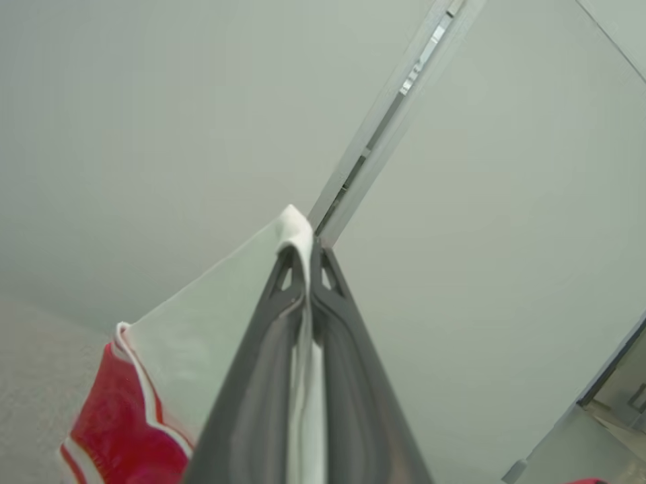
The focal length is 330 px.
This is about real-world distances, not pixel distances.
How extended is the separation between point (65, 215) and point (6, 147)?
149 millimetres

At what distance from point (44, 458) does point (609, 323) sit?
1237mm

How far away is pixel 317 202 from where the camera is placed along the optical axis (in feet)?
2.166

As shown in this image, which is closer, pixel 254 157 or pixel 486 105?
pixel 254 157

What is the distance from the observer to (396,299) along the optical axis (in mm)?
768

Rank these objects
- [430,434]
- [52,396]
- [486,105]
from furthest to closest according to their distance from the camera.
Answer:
[430,434] → [486,105] → [52,396]

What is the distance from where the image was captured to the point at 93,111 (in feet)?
1.709

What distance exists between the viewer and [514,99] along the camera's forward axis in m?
0.696

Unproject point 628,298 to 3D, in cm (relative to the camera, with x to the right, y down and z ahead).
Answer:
(83.8, 15.5, 93.8)

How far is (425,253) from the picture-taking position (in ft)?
2.463

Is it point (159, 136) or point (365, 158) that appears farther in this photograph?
point (365, 158)

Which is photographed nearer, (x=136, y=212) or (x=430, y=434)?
(x=136, y=212)

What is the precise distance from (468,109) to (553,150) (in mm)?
237

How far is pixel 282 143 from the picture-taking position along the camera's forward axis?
0.611 meters

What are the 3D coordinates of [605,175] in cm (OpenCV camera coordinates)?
(67.0, -16.0, 80.4)

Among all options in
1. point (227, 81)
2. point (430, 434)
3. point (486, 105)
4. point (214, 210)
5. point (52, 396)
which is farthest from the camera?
point (430, 434)

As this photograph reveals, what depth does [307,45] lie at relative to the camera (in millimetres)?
568

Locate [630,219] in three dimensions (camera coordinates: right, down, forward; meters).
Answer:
(0.778, -0.057, 0.861)

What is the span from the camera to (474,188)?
732 mm

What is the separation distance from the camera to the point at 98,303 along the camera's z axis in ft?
2.011

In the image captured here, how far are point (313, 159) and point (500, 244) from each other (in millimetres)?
485

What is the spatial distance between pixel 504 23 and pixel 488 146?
23.8 centimetres

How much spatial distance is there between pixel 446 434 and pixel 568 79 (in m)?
0.923
